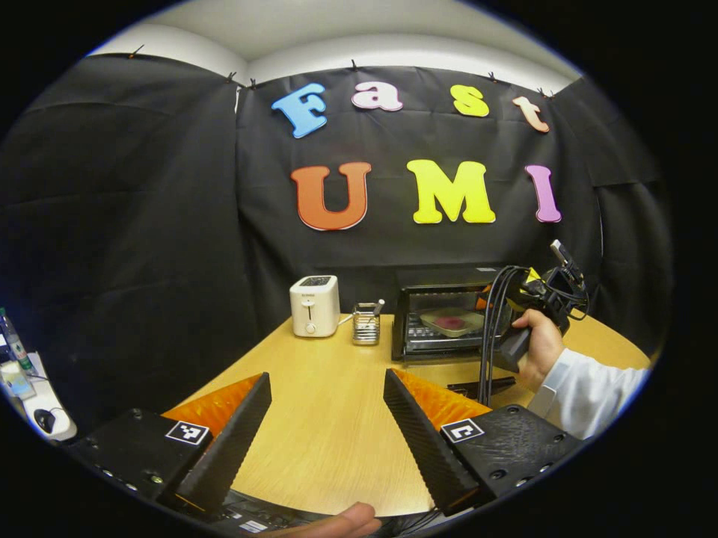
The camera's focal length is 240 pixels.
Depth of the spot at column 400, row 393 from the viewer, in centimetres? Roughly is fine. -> Around 11 cm.
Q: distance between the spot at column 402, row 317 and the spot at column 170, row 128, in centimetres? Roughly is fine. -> Around 99 cm, point to point.
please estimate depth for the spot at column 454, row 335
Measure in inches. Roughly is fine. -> It's 20 in away.
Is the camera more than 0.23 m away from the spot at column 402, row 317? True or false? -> true
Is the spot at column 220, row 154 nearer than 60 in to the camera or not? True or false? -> true
